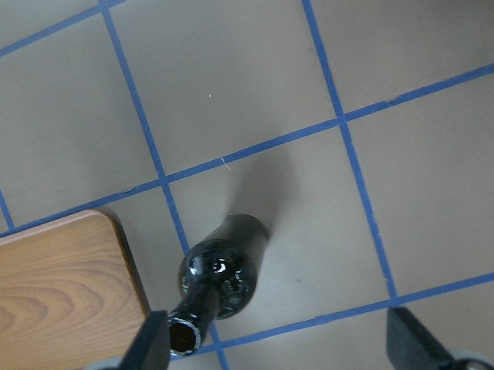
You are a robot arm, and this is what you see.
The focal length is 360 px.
distance from fingertips to the bottle at (220, 274) - 144 mm
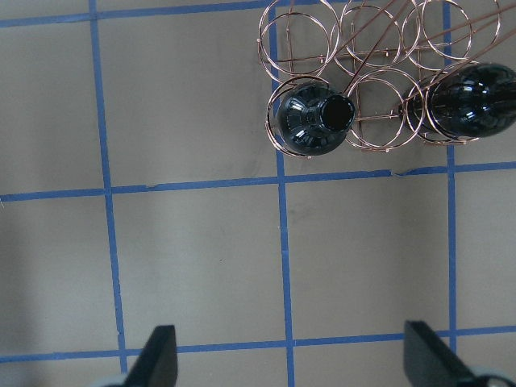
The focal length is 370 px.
distance from fingertips to the basket at (363, 48) - 443 mm
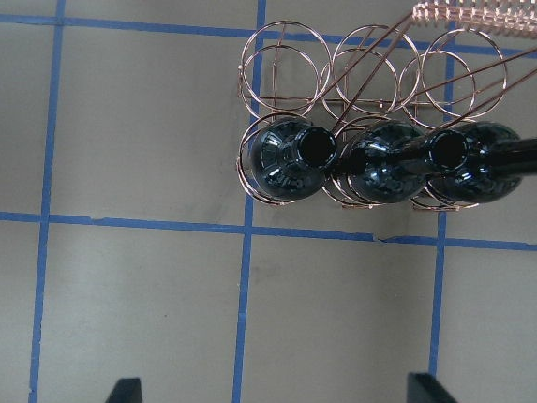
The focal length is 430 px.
distance from fingertips to the bottle mouths at (318, 149) - 157 mm
